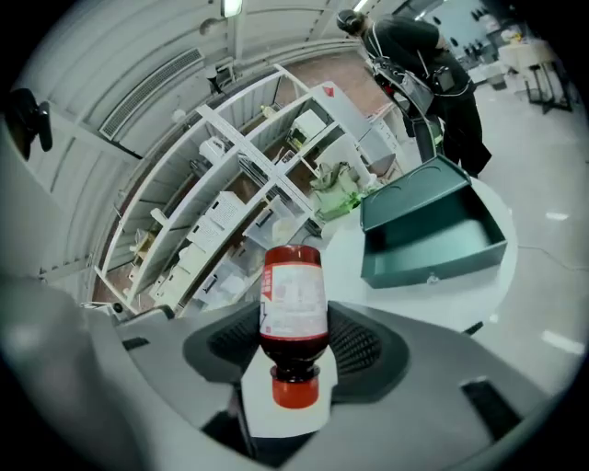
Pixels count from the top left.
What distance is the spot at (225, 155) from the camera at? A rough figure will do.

about 0.97 metres

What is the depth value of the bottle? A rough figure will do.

about 0.09 metres

